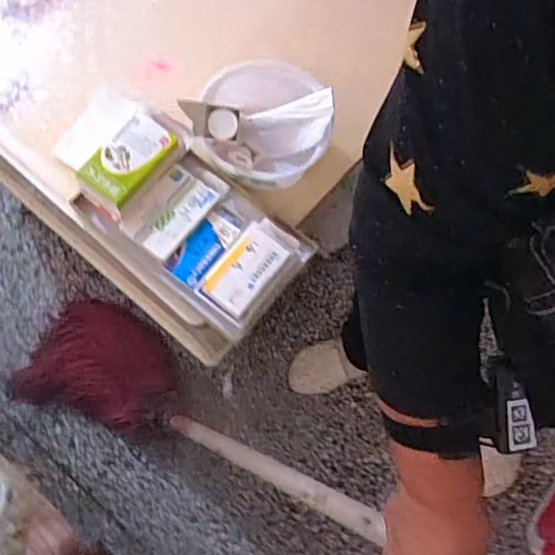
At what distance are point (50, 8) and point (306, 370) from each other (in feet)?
2.696

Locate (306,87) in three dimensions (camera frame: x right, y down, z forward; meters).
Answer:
(0.039, -0.266, 0.775)

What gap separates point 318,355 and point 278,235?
479 mm

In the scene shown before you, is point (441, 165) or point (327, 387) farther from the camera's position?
point (327, 387)

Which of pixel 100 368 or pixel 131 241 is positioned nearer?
pixel 131 241

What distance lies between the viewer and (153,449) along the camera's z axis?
1121 millimetres

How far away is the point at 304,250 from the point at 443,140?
473 mm

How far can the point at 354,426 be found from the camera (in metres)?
1.170

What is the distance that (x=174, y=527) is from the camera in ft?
3.545

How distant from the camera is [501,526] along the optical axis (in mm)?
1145

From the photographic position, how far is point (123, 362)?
1.122 meters

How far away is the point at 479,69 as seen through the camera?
0.229 m

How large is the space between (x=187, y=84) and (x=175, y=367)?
574 millimetres

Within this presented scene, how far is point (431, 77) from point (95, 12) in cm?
83.4

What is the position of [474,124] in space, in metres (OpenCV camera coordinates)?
(0.087, -0.068, 0.252)

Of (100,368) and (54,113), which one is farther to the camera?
(100,368)

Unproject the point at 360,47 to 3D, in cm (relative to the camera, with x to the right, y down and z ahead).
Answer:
(13.2, -37.2, 89.8)

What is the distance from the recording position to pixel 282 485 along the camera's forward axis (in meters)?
0.684

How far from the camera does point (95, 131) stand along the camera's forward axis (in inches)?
31.69

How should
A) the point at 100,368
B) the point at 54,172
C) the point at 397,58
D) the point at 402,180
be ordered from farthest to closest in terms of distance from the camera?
the point at 100,368 > the point at 397,58 > the point at 54,172 > the point at 402,180

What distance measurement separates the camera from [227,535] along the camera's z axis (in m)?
1.086

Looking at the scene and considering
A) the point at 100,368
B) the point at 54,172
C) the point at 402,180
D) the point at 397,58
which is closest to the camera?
the point at 402,180

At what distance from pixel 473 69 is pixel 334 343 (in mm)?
957
